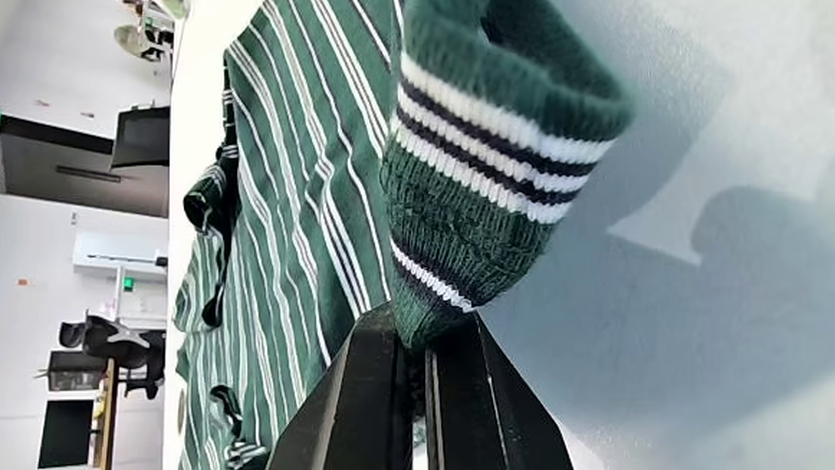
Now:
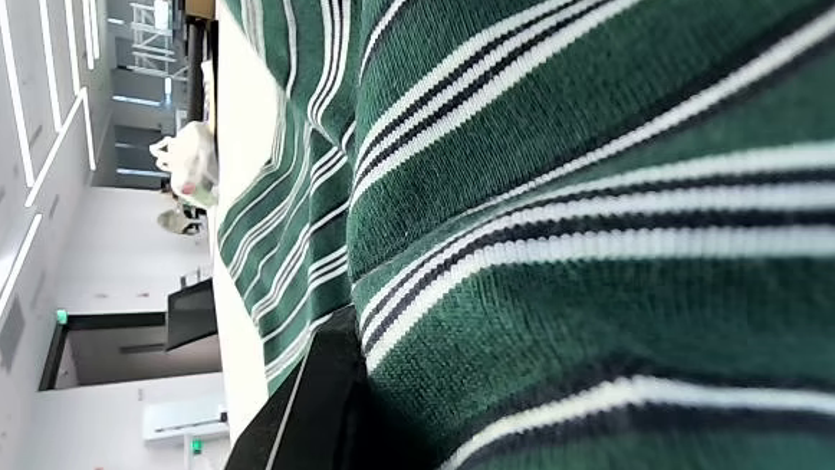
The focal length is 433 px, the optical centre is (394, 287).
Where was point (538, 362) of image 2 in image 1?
moved
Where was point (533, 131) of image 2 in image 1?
moved
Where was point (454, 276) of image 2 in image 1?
moved
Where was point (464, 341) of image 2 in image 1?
moved
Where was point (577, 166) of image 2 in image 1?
moved
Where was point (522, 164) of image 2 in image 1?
moved
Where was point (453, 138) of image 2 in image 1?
moved
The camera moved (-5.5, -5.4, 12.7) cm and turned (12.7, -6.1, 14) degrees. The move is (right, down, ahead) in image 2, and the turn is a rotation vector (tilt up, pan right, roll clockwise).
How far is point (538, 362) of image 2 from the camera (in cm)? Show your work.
In image 1: it moved, so can't triangulate
Depth by eye ≈ 5.9 cm
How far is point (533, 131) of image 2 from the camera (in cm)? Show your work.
In image 1: it moved, so can't triangulate
Depth by eye ≈ 6.6 cm
